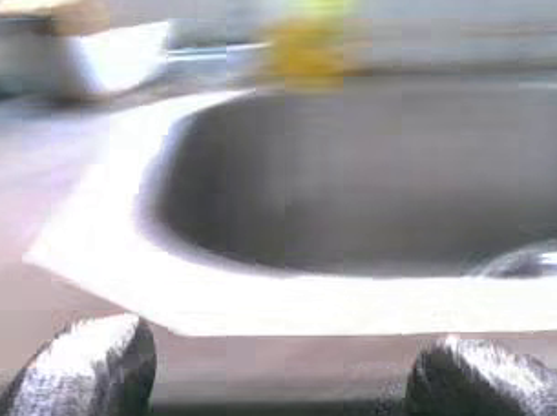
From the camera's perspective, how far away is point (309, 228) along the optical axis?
2.265ft

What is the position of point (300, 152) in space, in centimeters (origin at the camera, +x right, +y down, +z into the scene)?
(1.9, -4.7, 67.0)

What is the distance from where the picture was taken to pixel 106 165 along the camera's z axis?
429 millimetres

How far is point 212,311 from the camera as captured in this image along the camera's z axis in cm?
23.1

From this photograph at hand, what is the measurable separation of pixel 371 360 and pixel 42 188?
0.244 metres

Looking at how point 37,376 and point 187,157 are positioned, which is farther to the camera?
point 187,157

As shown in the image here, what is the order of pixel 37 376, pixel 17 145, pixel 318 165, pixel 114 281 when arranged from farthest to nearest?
pixel 318 165
pixel 17 145
pixel 114 281
pixel 37 376

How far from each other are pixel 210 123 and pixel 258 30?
17.1cm

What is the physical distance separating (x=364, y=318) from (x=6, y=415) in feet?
0.534

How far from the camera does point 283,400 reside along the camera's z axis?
0.641 feet

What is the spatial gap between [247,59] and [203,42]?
7.0 cm

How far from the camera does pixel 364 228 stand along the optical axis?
0.706m

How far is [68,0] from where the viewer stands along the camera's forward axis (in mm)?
602

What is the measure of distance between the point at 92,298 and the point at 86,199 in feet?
0.418

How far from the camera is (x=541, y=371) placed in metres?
0.085

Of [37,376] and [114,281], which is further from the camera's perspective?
[114,281]

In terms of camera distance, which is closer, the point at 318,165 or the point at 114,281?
the point at 114,281

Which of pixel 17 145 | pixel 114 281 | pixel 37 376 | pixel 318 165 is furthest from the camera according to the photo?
pixel 318 165

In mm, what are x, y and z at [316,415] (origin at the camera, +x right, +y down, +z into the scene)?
(10, 55, 196)

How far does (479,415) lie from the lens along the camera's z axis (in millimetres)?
83

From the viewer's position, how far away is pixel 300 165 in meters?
0.672

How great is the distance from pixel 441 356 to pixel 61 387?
49 mm

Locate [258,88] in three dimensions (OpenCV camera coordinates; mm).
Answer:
(-18, -101, 658)
